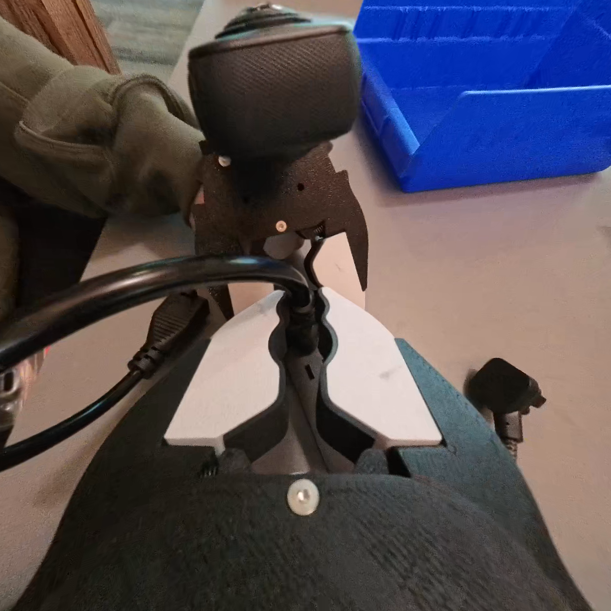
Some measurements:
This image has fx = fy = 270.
Q: Depth estimate for the surface at x=366, y=285, please. In cm, please. Digits only.
A: 17.4
Q: Depth estimate for the surface at x=357, y=366, please. In cm, please. Digits only.
A: 8.3
Q: Depth estimate for the surface at x=444, y=408, please. In cm, please. Digits only.
A: 7.1
Q: Depth estimate for the surface at x=166, y=471, please. In cm, please. Digits only.
A: 5.7
Q: Depth estimate for the surface at x=18, y=177, please. In cm, please. Digits only.
A: 21.4
